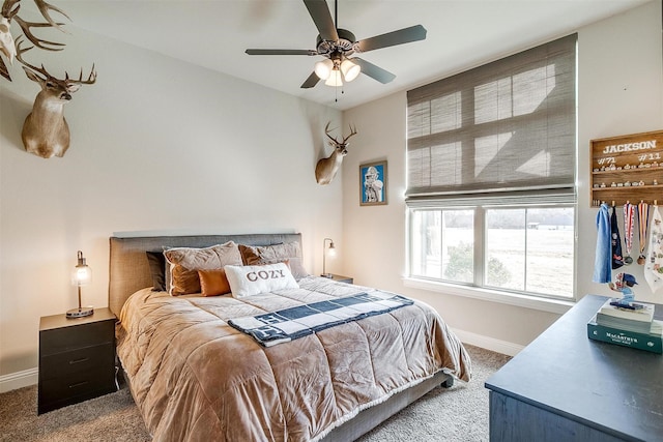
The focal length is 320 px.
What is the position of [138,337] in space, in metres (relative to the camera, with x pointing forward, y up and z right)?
(2.21, -0.80, -1.33)

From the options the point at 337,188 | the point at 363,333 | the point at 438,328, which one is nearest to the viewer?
the point at 363,333

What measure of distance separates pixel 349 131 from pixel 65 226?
352 cm

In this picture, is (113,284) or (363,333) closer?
(363,333)

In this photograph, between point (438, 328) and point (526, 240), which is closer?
point (438, 328)

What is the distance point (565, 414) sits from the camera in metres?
0.87

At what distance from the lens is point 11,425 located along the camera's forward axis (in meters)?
2.08

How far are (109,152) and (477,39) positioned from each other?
3.51 metres

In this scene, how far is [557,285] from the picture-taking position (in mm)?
3010

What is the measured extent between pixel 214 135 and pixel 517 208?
331 centimetres

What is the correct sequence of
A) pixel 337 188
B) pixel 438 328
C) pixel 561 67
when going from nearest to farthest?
pixel 438 328, pixel 561 67, pixel 337 188

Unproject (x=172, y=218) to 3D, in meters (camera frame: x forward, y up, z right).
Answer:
(3.31, 0.02, -1.64)

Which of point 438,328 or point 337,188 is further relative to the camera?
point 337,188

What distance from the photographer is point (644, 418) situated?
84 cm

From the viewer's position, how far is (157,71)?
3.23m

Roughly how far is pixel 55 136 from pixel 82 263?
1036mm

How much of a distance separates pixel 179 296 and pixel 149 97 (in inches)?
77.9

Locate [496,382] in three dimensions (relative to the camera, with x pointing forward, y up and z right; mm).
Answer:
(1014, -510, 521)

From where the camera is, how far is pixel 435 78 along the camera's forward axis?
373 cm

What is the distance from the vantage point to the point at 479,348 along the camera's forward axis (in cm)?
337

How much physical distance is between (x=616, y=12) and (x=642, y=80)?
0.59m

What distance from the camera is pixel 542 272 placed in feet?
10.2

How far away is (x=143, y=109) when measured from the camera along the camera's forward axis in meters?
3.14
